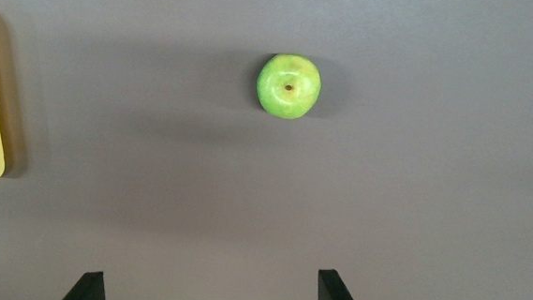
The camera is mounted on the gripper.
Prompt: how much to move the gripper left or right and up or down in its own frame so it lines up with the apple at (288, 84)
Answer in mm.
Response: 74 mm to the right, 99 mm up.

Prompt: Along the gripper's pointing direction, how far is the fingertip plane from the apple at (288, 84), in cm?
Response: 27.1 cm.

